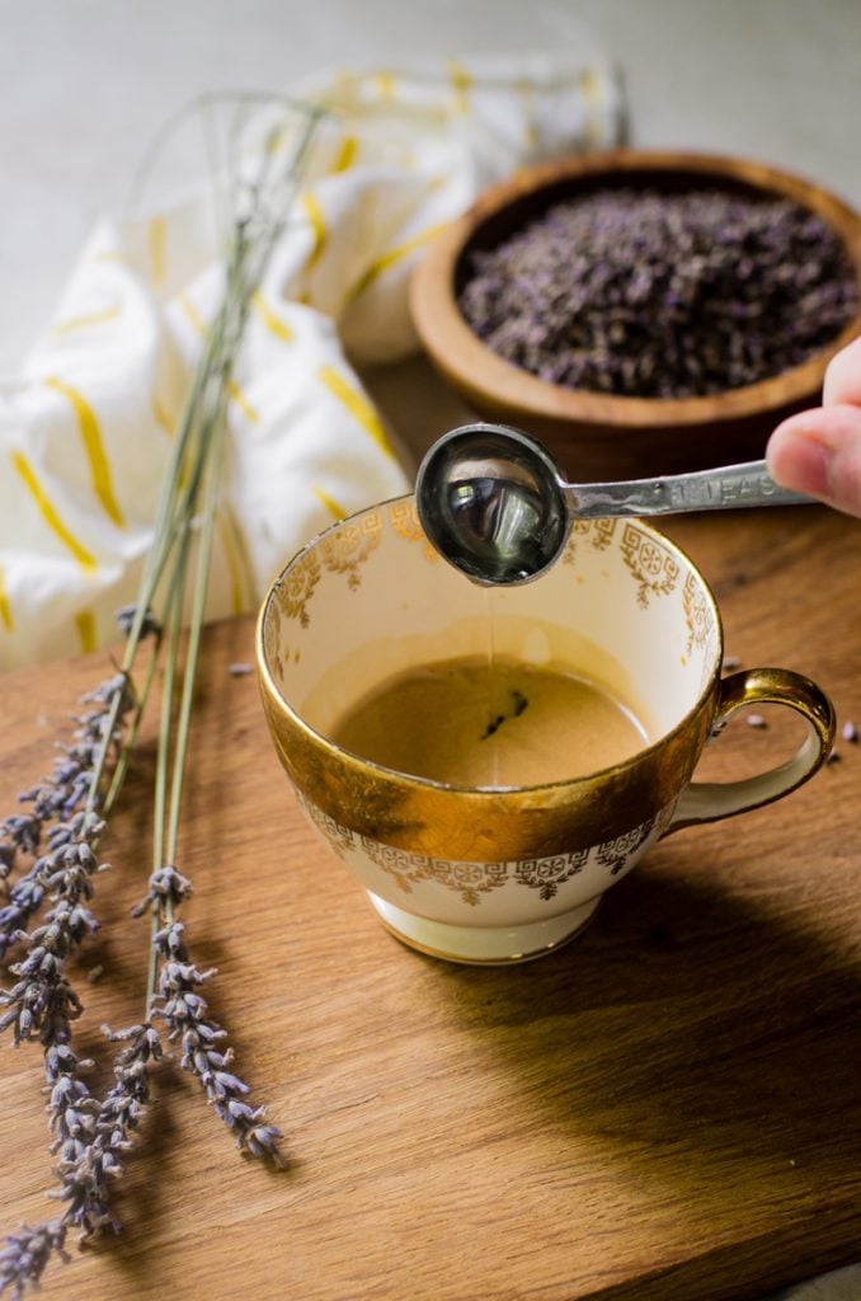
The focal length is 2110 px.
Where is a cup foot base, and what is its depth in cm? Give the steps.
Location: (484, 936)
Edges: (382, 924), (578, 934)
Span in pixels = sqrt((578 - 382)**2 + (934 - 924)**2) = 196 px
Actual span ~ 3.9 cm
Depth = focal length * actual span / span in pixels = 2110 * 3.9 / 196 = 42.0 cm
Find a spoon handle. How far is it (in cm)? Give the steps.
Location: (681, 492)
Edges: (567, 499), (810, 497)
Span in pixels = sqrt((810 - 567)**2 + (499 - 497)**2) = 243 px
Actual span ~ 4.6 cm
Depth = focal length * actual span / span in pixels = 2110 * 4.6 / 243 = 39.9 cm
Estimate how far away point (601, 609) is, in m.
0.46
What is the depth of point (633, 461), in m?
0.55
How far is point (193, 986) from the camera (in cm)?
41.7
